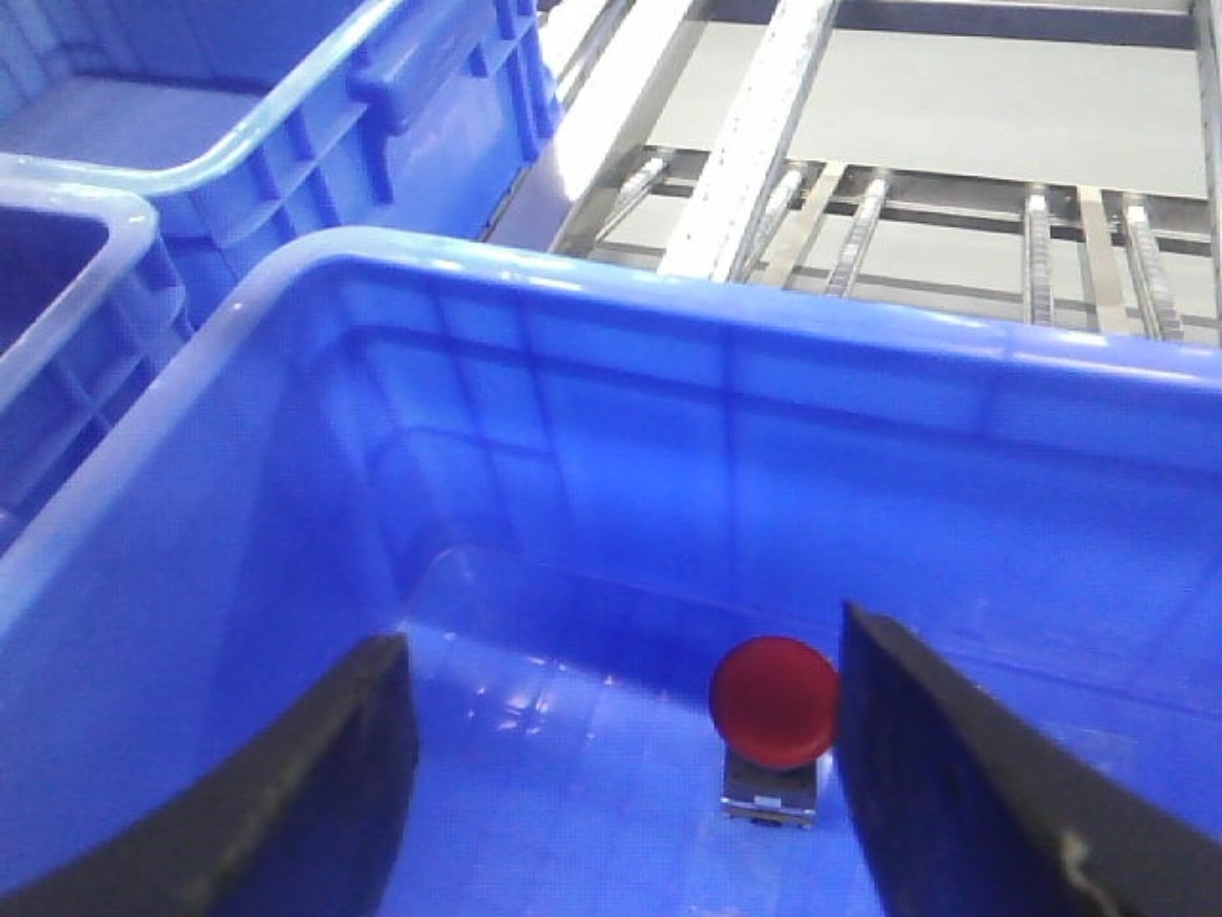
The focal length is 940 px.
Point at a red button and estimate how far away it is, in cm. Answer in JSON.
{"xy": [774, 688], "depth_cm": 27.5}
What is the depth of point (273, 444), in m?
0.292
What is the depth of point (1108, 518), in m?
0.266
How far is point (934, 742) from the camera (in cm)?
8.6
